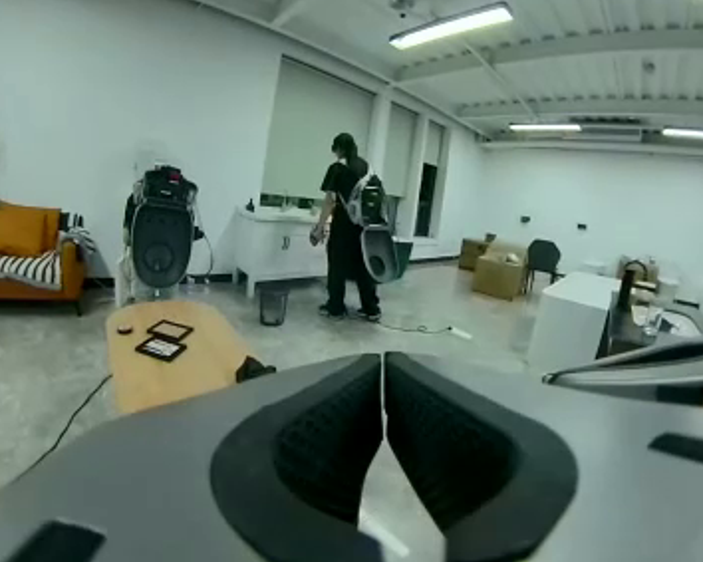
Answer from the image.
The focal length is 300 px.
Work out how far the point at (x=475, y=281) is from the camera's viewpoint.
Answer:
3.63 m.
Is the point at (x=414, y=326) further back in the scene than the point at (x=449, y=114)? Yes or no?
Answer:
No.
What's nearer the camera in this picture, the point at (x=378, y=36) or the point at (x=644, y=259)?
Answer:
The point at (x=378, y=36).
Checking: how far is the point at (x=344, y=211) from my camera right now?
Answer:
2.28 m.
How far does the camera sit from the point at (x=106, y=267)?
Answer:
2.22 m.
Can you estimate how far the point at (x=414, y=326) is from the point at (x=475, y=281)?
Answer:
1.55 m.
How far apart, point to point, are the point at (x=449, y=114) and the point at (x=106, y=267)?
Answer:
4.93 m.
